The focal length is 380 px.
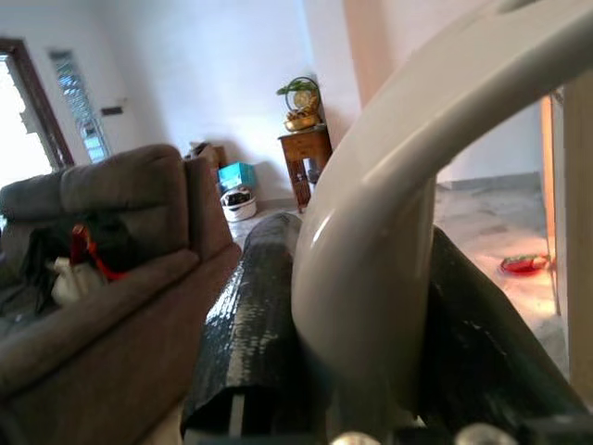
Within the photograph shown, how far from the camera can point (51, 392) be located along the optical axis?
0.907m

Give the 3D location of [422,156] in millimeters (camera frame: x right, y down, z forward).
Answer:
(21, -10, 63)

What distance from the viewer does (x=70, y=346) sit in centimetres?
94.4

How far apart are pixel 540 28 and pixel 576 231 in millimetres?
1070

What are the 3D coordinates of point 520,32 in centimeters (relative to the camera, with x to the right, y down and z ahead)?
(3.5, -2.9, 5.9)

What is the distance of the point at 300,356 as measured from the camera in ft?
0.194

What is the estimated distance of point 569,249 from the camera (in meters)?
0.920

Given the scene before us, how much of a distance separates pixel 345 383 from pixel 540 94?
0.055 m

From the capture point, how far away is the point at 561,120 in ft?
2.881

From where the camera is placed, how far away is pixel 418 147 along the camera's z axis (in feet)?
0.206

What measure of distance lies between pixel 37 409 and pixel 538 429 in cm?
112.5

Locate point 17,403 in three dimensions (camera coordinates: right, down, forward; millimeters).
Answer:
(-640, 423, 857)

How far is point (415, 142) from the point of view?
0.063 metres

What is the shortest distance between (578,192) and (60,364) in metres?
1.328

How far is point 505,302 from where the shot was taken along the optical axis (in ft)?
0.219

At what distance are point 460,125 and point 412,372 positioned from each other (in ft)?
0.135

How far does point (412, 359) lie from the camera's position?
0.201ft

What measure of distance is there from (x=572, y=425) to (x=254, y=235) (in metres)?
0.078
